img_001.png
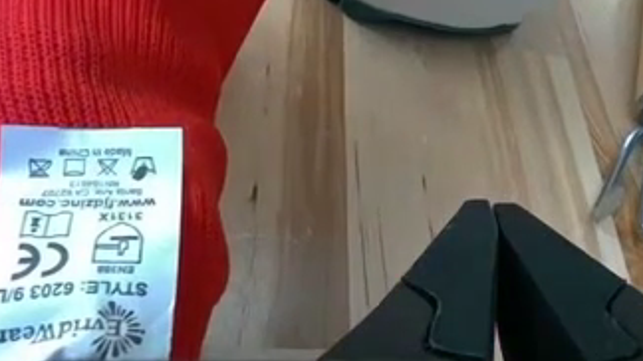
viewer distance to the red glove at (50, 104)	11.7 centimetres
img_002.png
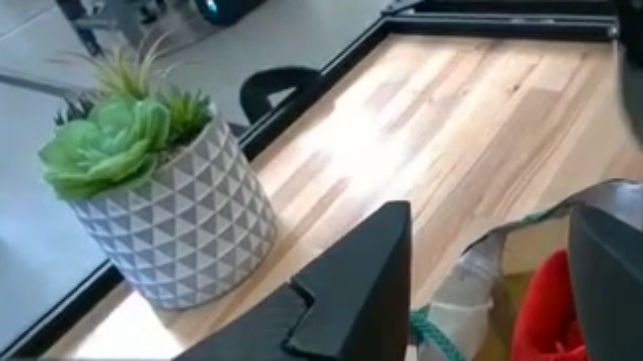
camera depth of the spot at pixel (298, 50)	300.3 centimetres
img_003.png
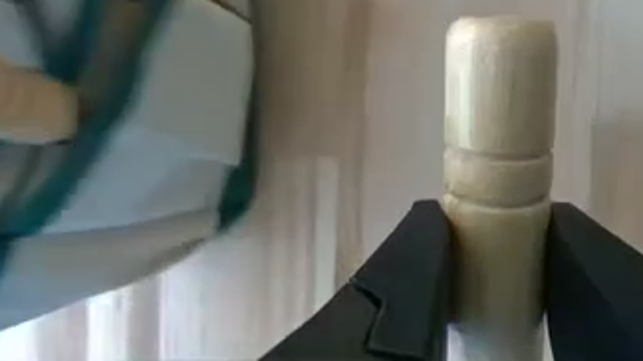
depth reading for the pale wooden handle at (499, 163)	8.8 centimetres
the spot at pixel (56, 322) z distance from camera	32.9 centimetres
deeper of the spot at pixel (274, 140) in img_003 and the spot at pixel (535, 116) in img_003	the spot at pixel (274, 140) in img_003
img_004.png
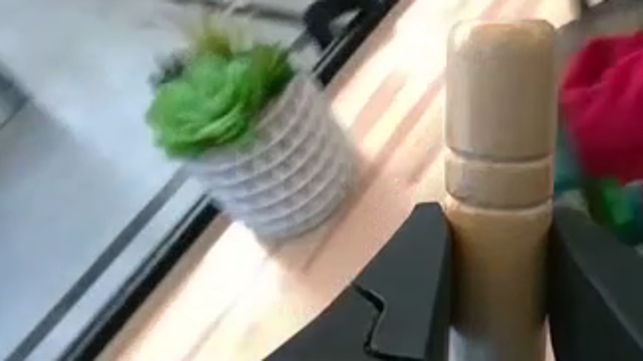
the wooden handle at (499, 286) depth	9.3 centimetres
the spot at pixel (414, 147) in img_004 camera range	60.7 centimetres
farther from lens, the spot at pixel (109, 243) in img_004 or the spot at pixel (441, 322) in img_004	the spot at pixel (109, 243) in img_004
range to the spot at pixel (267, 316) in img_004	56.8 centimetres
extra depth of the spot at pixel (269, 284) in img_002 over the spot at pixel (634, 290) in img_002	47.3 centimetres
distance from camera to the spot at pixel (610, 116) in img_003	18.8 centimetres
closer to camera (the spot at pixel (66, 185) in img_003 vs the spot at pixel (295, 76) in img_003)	the spot at pixel (66, 185) in img_003
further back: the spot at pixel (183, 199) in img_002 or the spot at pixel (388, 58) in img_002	the spot at pixel (388, 58) in img_002
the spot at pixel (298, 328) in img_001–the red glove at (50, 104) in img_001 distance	8.1 centimetres
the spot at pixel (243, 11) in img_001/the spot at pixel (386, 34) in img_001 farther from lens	the spot at pixel (386, 34) in img_001
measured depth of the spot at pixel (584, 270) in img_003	7.5 centimetres
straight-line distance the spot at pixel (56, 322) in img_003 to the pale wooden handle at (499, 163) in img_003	28.9 centimetres
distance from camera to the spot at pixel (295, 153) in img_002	68.8 centimetres
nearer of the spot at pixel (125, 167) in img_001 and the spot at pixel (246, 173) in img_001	the spot at pixel (125, 167) in img_001
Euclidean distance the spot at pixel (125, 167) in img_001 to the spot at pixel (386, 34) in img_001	13.9 centimetres
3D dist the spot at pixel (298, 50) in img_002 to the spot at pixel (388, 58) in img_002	227.8 centimetres
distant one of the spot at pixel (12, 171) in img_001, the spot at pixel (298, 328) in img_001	the spot at pixel (298, 328) in img_001
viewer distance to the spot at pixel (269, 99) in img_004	53.7 centimetres
